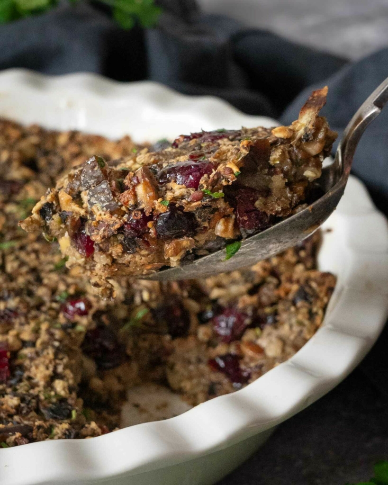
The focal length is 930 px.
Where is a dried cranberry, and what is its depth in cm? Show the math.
Pixel: (186, 173)
Opposite edges: (157, 177), (215, 167)
Size in pixels = √((215 − 157)² + (177 − 167)²) = 59 px
Real size ≈ 1.5 cm
Depth = focal length × real size ÷ size in pixels = 930 × 1.5 ÷ 59 = 23.6 cm
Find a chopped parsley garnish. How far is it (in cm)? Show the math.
Pixel: (136, 319)
Opposite edges: (121, 329), (148, 308)
Size in pixels = √((148 − 121)² + (329 − 308)²) = 34 px
Real size ≈ 1.1 cm
Depth = focal length × real size ÷ size in pixels = 930 × 1.1 ÷ 34 = 30.1 cm
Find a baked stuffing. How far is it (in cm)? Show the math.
Pixel: (181, 197)
Opposite edges: (28, 230), (334, 139)
Size in pixels = √((334 − 28)² + (230 − 139)²) = 319 px
Real size ≈ 8.6 cm
Depth = focal length × real size ÷ size in pixels = 930 × 8.6 ÷ 319 = 25.1 cm
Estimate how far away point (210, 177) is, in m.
0.240
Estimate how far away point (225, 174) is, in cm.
23.9
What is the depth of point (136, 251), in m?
0.248
